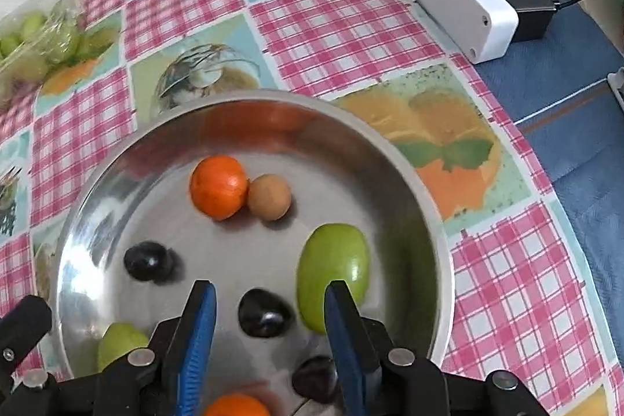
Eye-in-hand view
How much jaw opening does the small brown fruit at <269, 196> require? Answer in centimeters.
Roughly 2.6 centimeters.
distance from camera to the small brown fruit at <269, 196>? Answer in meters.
Roughly 0.197 meters.
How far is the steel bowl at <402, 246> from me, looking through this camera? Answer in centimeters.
Roughly 17.7 centimeters.
